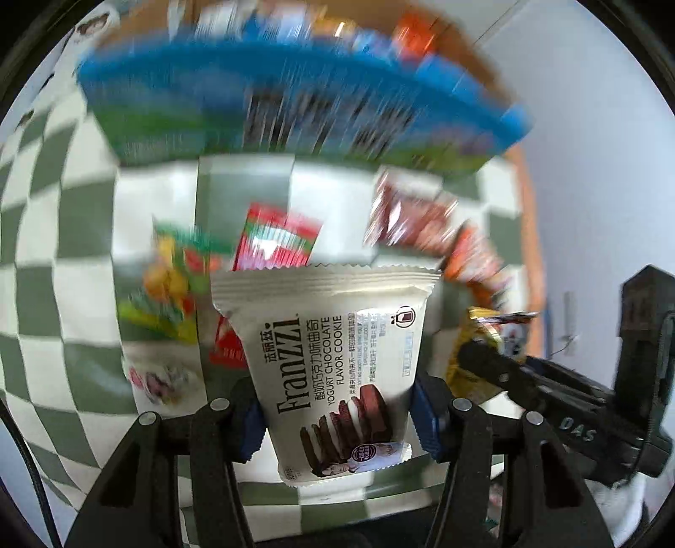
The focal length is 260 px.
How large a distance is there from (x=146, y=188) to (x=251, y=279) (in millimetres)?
220

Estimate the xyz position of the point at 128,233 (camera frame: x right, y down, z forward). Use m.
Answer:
(-0.206, -0.047, 0.194)

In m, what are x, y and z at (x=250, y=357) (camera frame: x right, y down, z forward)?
(-0.029, 0.026, 0.082)

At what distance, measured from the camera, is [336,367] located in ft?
0.282

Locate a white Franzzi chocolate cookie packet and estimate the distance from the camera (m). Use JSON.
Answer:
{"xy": [333, 363], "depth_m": 0.085}

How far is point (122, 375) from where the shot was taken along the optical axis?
0.198 m

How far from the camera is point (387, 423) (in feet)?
0.310

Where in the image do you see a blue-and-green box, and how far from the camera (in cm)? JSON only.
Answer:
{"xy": [295, 106], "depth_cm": 17.1}

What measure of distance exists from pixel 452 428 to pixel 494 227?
31.9 cm

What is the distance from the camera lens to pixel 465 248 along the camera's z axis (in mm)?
285

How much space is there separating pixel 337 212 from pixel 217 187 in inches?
4.86

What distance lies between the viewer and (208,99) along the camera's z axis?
14.2 centimetres

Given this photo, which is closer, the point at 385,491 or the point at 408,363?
the point at 408,363

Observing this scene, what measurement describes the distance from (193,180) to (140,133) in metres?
0.077

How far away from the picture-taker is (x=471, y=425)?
0.067 meters

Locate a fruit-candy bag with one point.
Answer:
(177,287)

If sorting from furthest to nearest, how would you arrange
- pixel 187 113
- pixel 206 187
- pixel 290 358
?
pixel 206 187 → pixel 187 113 → pixel 290 358

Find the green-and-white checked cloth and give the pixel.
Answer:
(63, 219)

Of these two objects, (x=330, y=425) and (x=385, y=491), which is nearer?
(x=330, y=425)

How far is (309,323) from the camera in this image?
0.266ft

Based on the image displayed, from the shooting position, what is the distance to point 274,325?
0.080m
